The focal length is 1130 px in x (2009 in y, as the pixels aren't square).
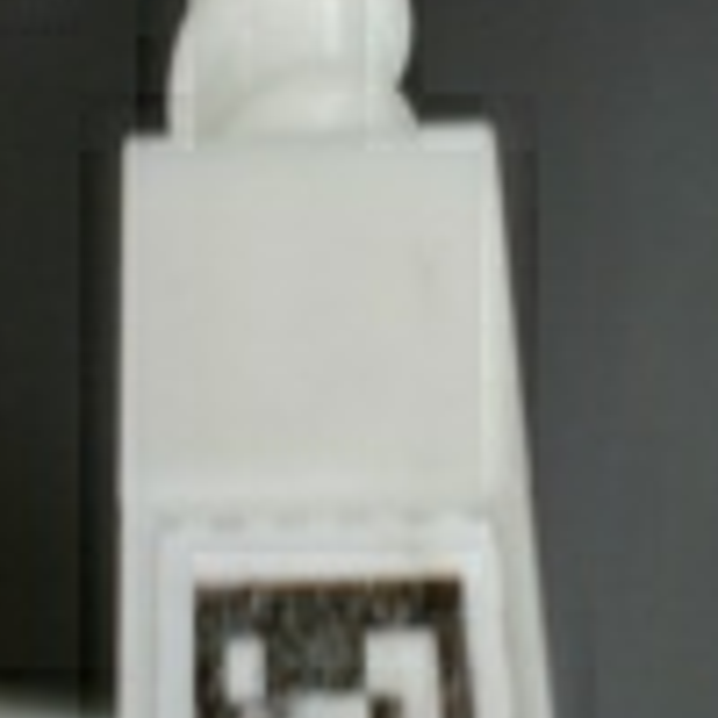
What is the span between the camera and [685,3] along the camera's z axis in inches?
9.36

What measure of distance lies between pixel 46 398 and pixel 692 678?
5.06 inches

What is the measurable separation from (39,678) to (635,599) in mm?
115

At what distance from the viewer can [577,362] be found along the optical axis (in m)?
0.23

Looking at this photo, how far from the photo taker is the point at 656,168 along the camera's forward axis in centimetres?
23.5

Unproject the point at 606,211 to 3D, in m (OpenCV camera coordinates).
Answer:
(0.049, -0.017, 0.232)

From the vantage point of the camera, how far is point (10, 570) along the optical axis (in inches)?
7.83

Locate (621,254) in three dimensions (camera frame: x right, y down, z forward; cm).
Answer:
(5.2, -1.2, 23.2)

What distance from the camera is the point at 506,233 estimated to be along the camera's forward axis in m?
0.23

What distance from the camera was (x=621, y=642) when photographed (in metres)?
0.23

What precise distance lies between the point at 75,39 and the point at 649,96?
0.377 ft

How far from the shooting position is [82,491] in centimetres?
20.3

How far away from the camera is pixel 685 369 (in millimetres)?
234

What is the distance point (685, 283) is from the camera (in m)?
0.23

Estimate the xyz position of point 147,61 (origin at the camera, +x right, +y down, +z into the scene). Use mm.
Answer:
(-40, -32, 210)
